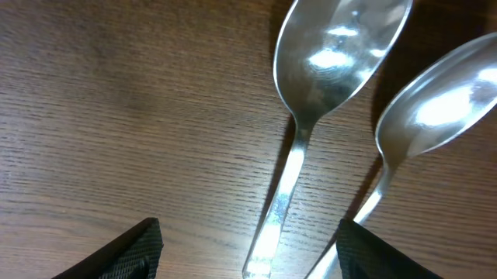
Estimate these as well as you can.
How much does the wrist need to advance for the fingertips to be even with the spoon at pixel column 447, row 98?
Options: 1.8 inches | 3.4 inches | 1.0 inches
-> 1.0 inches
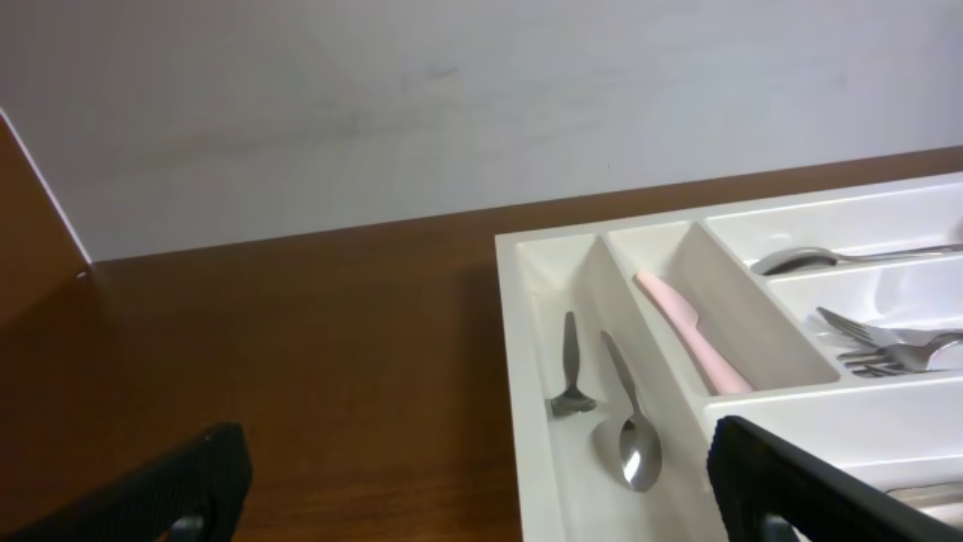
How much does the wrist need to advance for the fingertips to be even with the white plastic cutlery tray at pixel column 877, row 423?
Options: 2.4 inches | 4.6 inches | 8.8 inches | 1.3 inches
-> 4.6 inches
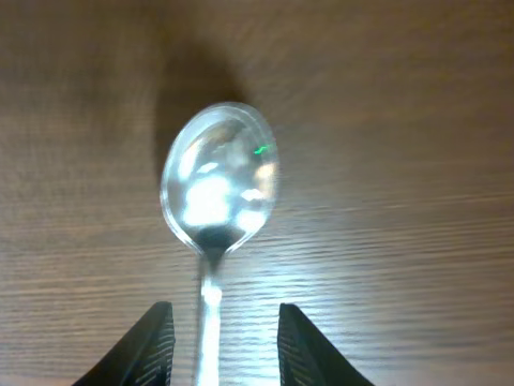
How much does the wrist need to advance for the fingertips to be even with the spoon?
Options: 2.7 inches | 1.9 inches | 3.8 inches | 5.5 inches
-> 1.9 inches
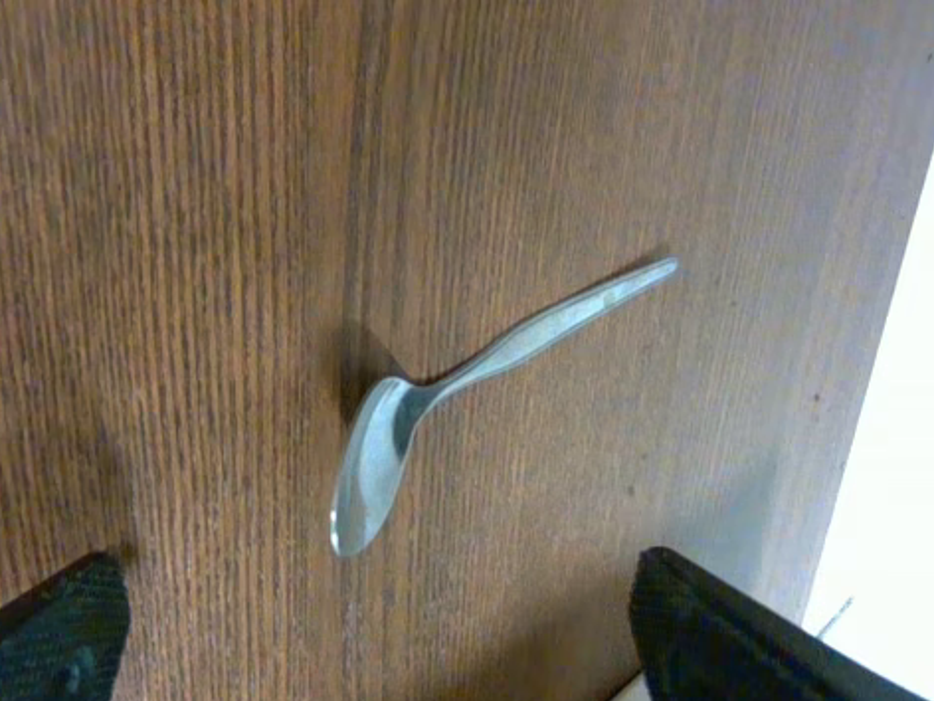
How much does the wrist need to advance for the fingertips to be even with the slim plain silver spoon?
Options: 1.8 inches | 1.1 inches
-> 1.8 inches
